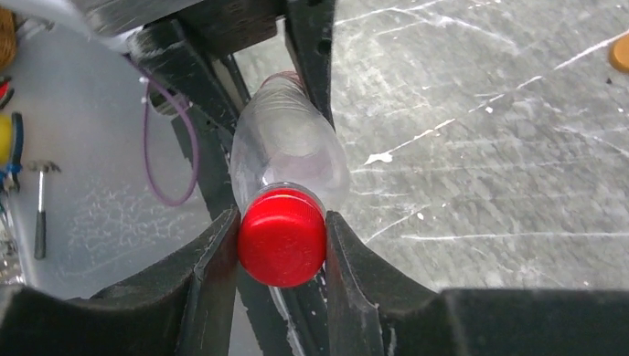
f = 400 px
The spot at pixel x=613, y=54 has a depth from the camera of 16.2 in.
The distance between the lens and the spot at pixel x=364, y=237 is 19.1 in.
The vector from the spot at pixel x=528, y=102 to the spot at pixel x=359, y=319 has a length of 18.0 in.
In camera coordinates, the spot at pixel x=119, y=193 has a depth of 23.9 in.
